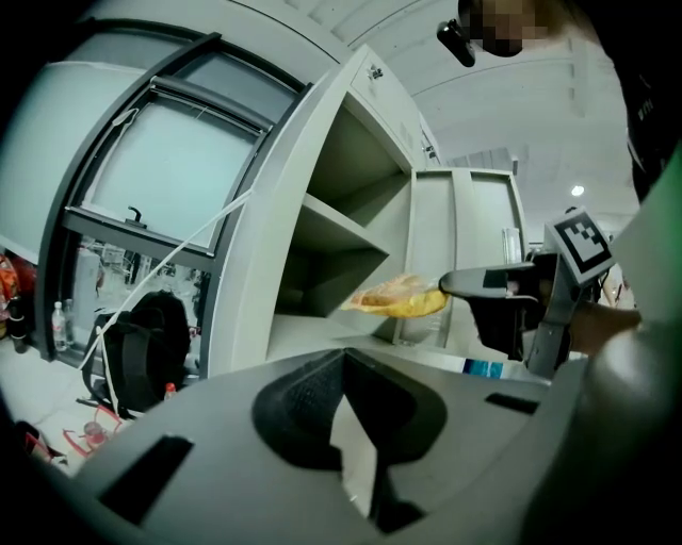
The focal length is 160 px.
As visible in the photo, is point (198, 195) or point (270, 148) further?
point (270, 148)

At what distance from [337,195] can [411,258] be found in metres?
0.411

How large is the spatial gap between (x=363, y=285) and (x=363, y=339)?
0.141 m

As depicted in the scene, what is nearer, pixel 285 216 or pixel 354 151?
pixel 285 216

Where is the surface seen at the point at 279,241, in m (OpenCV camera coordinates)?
(-0.056, -0.028, 0.140)

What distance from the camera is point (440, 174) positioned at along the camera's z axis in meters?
0.323

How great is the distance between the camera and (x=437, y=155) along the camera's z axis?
1.822 ft

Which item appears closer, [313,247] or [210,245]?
[313,247]

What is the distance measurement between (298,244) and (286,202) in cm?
34.2

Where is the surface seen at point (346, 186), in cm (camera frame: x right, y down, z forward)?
(1.9, -29.9, 52.4)

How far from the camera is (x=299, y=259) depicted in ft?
1.963

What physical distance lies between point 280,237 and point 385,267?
28.1 cm

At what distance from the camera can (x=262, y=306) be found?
0.130m

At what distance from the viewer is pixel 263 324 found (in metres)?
0.130

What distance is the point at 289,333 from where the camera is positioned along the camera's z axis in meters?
0.239

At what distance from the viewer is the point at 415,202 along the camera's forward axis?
0.338 m

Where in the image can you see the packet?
(400,300)

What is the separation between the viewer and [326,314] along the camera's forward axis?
48.5 centimetres
